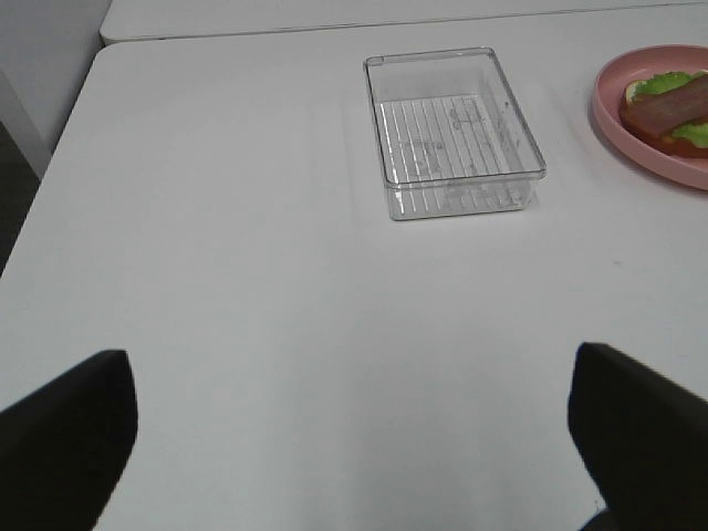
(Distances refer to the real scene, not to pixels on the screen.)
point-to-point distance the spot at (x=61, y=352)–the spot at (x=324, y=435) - 20.6 centimetres.
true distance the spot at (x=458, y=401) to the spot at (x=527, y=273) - 12.7 centimetres.
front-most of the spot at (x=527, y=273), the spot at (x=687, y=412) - The spot at (x=687, y=412).
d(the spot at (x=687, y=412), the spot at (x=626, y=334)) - 35.0 centimetres.
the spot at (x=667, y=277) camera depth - 43.5 centimetres.
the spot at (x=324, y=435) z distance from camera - 36.0 centimetres.
